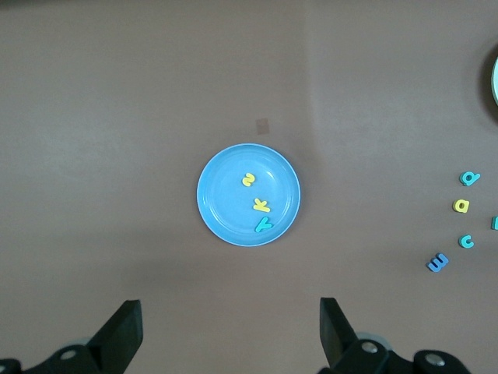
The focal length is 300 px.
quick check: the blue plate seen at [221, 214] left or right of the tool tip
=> With respect to the fingers, the blue plate seen at [221, 214] is located on the left.
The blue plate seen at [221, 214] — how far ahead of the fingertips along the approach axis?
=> Counting only the direction the gripper points, the blue plate seen at [221, 214] is ahead of the jaw tips by 17.1 in.
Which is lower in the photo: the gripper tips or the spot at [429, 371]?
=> In the photo, the spot at [429, 371] appears lower than the gripper tips.
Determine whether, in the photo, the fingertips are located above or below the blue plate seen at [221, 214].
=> In the photo, the fingertips are below the blue plate seen at [221, 214].
